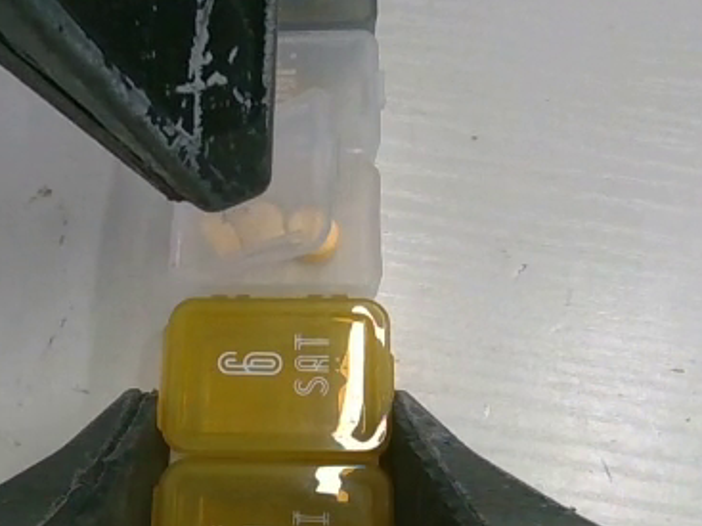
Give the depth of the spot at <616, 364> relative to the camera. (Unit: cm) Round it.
Around 16 cm
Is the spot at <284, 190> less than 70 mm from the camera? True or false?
False
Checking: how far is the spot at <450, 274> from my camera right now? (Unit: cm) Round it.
Around 17 cm
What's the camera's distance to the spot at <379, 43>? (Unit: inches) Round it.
Around 7 in
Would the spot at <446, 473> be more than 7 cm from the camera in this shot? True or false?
True
